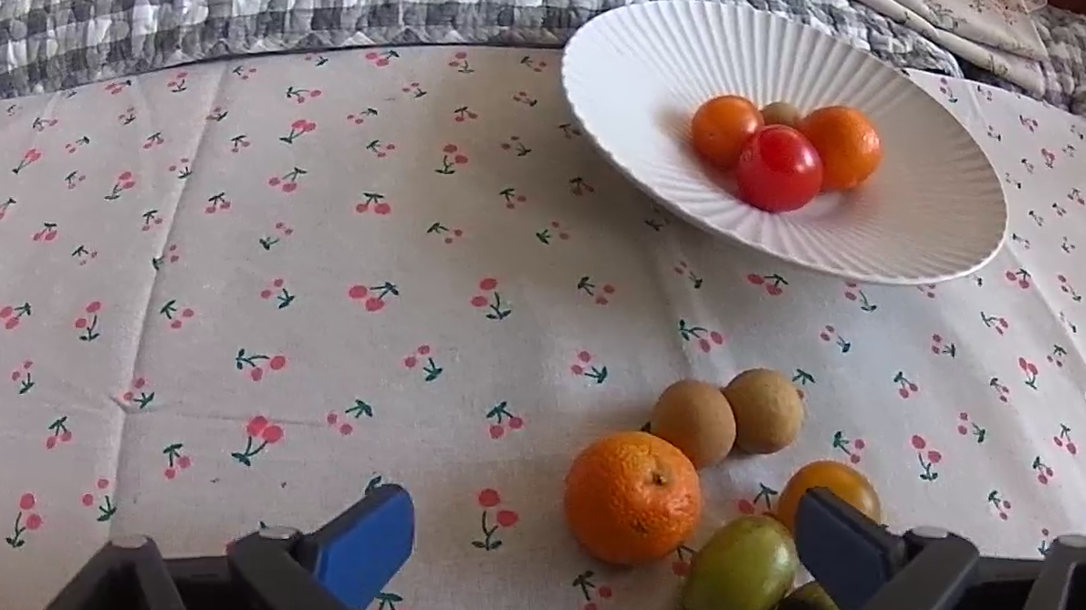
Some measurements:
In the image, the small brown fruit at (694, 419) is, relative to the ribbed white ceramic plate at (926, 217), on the left.
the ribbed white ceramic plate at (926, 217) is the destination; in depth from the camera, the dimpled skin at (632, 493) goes farther
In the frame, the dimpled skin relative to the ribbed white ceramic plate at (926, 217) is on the left.
